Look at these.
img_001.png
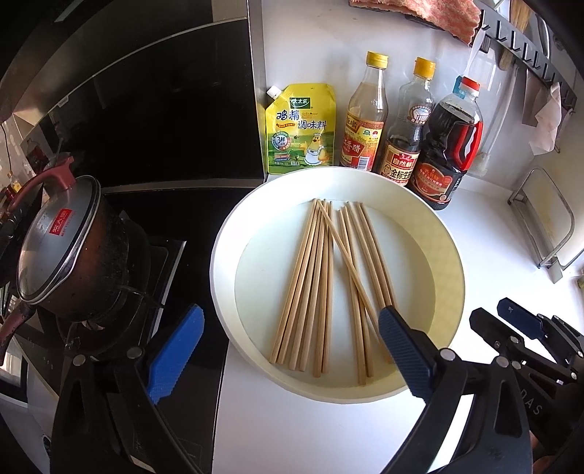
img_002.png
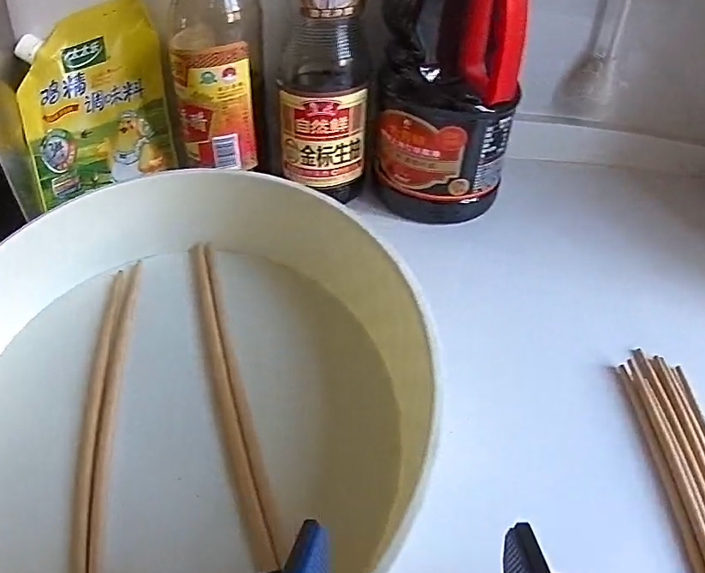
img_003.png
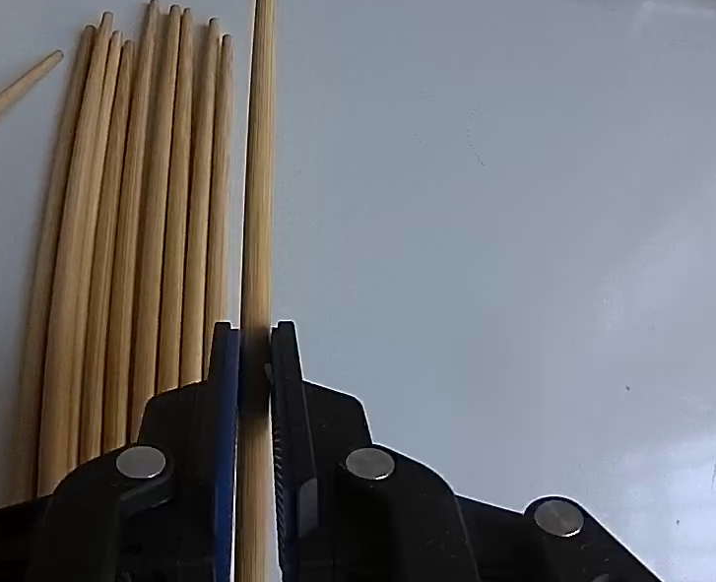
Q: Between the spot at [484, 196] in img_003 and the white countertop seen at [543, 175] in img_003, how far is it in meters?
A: 0.024 m
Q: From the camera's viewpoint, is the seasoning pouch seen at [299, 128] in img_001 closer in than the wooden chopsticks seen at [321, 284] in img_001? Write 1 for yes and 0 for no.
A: 0
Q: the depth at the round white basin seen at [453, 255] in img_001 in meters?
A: 0.225 m
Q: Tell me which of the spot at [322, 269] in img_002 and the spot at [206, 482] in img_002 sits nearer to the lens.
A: The spot at [206, 482] in img_002
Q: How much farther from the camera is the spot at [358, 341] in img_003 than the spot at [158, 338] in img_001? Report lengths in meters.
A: 0.104 m
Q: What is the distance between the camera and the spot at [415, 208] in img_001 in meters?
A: 0.278 m
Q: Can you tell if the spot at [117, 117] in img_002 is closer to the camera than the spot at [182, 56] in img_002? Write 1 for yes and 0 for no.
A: 0
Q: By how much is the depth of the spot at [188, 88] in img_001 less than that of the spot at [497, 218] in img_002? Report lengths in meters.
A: 0.154 m
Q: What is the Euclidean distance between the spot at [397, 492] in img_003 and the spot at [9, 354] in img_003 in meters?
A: 0.150 m
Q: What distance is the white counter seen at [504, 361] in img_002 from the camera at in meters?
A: 0.304 m
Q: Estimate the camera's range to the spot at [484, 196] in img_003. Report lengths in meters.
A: 0.196 m
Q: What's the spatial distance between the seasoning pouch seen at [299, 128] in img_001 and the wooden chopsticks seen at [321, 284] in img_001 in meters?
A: 0.276 m
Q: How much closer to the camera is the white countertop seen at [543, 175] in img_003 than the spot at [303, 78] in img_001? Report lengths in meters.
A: 0.103 m
